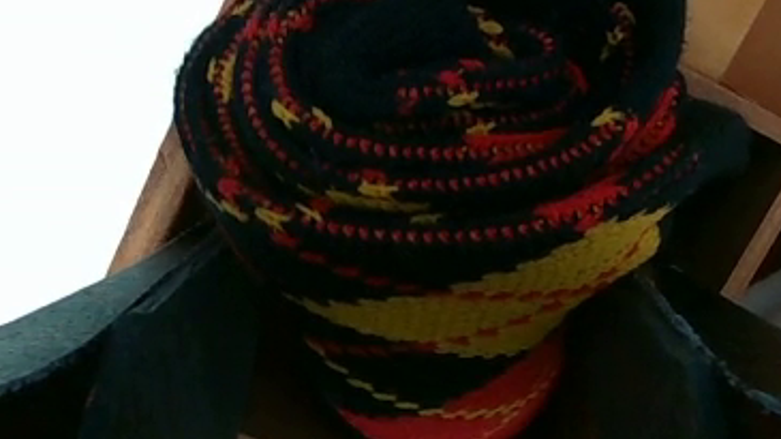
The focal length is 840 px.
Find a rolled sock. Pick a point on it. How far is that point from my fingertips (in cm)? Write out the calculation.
Where the fingertips would meet: at (421, 223), depth ~ 14.9 cm
Rolled sock: at (437, 183), depth ~ 9.4 cm
Ahead = object depth - fingertip depth = 9.4 - 14.9 = -5.5 cm
Right of the fingertips ~ 0.4 cm
Down from the fingertips ~ -1.1 cm
Distance = sqrt(ahead**2 + right**2 + down**2) = sqrt((-5.5)**2 + 0.4**2 + (-1.1)**2) = 5.6 cm
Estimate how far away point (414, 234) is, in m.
0.09
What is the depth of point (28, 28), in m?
0.18
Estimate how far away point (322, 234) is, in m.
0.10
